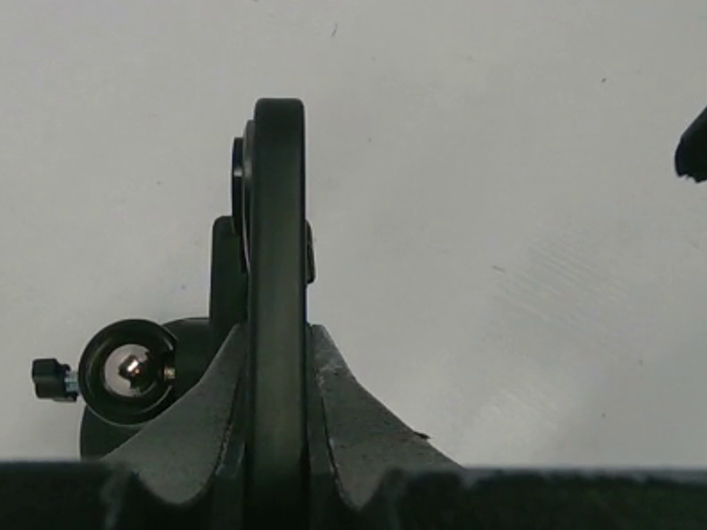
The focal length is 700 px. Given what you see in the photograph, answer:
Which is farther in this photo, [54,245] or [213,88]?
[213,88]

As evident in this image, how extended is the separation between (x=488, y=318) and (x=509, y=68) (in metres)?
0.17

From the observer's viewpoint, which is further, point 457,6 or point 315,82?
point 457,6

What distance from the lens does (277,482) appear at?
0.09 m

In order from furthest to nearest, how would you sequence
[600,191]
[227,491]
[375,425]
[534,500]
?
1. [600,191]
2. [375,425]
3. [227,491]
4. [534,500]

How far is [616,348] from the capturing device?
1.200 feet

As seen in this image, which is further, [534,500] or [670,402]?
[670,402]

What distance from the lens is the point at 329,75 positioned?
1.467 ft

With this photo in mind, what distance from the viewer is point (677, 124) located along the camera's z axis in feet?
1.42

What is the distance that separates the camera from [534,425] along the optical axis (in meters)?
0.35

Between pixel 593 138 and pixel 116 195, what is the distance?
0.28 m

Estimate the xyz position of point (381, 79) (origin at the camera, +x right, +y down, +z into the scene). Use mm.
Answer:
(17, -118, 446)

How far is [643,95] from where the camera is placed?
0.44 meters

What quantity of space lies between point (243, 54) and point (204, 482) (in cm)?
42.3

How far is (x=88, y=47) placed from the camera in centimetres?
45.7

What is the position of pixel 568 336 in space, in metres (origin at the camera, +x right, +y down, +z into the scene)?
(0.109, 0.036, 0.368)

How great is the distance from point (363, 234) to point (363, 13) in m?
0.17

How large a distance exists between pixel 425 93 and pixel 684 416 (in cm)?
23.1

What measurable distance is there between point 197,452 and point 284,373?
2.3 cm

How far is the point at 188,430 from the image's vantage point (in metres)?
0.09

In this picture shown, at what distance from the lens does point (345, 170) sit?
41.3cm

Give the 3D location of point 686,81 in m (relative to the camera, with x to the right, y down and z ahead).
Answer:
(0.205, -0.114, 0.449)

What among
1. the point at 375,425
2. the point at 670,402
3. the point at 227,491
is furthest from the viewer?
the point at 670,402
